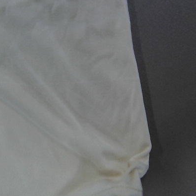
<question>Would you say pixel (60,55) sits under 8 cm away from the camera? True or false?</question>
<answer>false</answer>
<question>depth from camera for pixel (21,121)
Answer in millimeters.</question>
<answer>203</answer>
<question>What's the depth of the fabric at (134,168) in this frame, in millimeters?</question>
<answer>182</answer>
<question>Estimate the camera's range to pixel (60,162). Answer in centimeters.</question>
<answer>20.1</answer>
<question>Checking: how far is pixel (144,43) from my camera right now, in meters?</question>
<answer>0.186</answer>
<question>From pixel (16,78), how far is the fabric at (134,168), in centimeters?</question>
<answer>12.5</answer>
